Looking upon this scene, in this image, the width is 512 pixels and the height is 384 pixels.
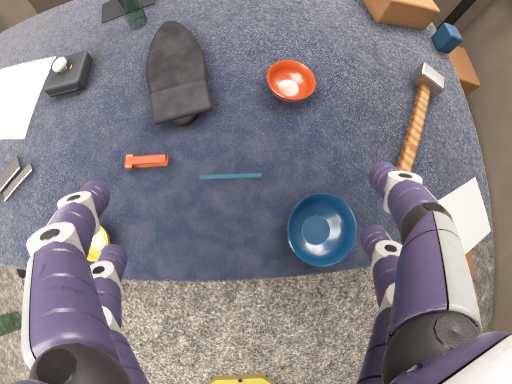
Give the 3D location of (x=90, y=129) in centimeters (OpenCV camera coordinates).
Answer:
(-40.3, -15.2, 52.6)

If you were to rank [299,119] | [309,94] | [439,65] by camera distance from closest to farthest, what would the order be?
[309,94] → [299,119] → [439,65]

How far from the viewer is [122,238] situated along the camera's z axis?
1.611ft

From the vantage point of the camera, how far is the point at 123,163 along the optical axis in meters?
0.519

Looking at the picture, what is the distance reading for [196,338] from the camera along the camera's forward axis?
1113 millimetres

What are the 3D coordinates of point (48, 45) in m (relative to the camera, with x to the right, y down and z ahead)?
(-0.695, -0.491, 0.565)

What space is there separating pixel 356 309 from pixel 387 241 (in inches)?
48.51

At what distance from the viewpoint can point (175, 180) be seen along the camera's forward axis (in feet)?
1.708

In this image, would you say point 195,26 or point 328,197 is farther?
point 195,26

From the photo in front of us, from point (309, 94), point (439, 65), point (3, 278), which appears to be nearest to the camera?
point (309, 94)

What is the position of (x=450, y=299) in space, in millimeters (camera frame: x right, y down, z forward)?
(53, 29, 52)

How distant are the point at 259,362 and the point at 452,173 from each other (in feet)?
3.896

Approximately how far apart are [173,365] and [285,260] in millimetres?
1062

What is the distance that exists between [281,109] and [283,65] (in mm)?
109

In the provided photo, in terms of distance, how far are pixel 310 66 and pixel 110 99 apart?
51.1 cm

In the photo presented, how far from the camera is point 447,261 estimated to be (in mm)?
67

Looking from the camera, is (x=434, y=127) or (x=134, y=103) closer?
(x=134, y=103)

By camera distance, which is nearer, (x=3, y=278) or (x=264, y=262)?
(x=264, y=262)

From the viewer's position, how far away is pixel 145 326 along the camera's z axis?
1.102 m

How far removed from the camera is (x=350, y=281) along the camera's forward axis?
1.215m

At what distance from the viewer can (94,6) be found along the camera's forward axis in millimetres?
601

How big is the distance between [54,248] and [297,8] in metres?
0.824

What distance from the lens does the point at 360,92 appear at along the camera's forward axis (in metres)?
0.592
